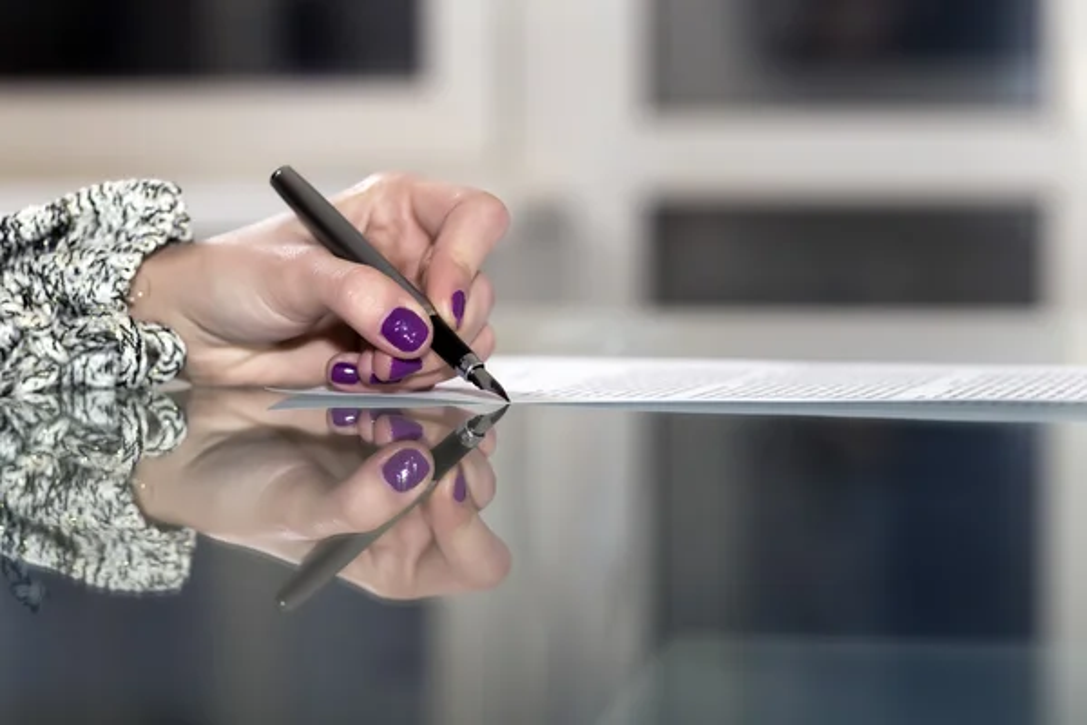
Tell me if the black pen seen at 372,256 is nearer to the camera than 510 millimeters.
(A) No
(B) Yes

(A) No

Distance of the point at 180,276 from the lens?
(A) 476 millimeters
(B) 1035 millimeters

(B) 1035 millimeters

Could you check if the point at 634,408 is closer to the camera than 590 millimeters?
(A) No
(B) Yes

(A) No

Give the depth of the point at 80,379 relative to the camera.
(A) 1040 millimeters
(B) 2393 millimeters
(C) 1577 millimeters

(A) 1040 millimeters

